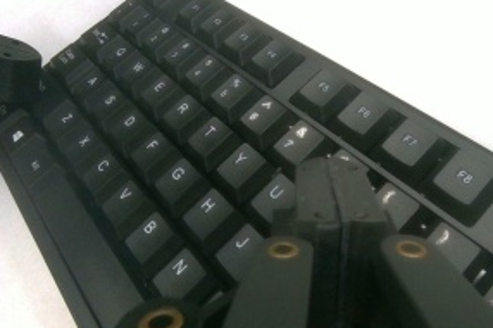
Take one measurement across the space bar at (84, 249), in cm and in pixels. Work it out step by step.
True span: about 1.6 cm
Edge pixels: (64, 261), (104, 238)
Apparent span = sqrt((104 - 64)^2 + (261 - 238)^2) = 46 px
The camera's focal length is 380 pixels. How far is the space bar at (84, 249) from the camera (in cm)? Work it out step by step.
Distance from the camera = focal length * true span / apparent span = 380 * 1.6 / 46 = 13.2 cm
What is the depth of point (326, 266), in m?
0.075
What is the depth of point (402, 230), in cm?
10.5
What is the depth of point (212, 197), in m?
0.124
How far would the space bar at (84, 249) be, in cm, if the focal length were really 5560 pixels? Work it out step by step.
Distance from the camera = focal length * true span / apparent span = 5560 * 1.6 / 46 = 193.4 cm
